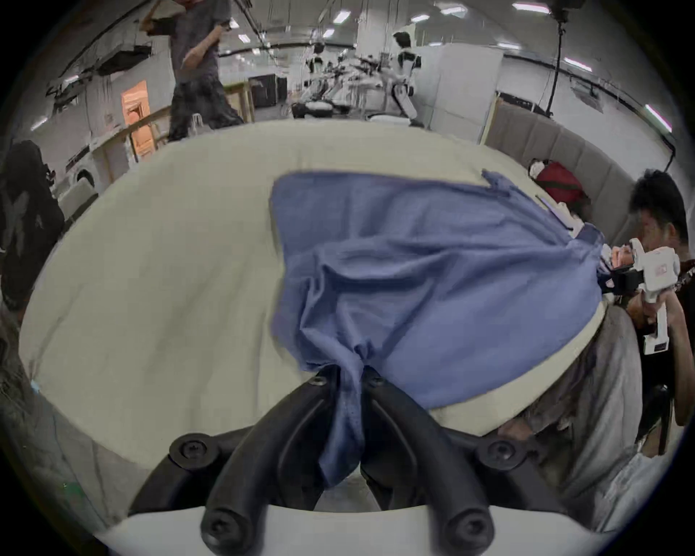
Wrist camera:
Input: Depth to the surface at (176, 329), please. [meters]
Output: 0.124
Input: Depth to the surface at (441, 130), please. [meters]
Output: 2.379
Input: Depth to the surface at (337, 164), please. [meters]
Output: 0.330
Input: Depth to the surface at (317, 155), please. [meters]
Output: 0.364
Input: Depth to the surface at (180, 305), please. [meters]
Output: 0.136
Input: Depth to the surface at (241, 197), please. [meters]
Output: 0.242
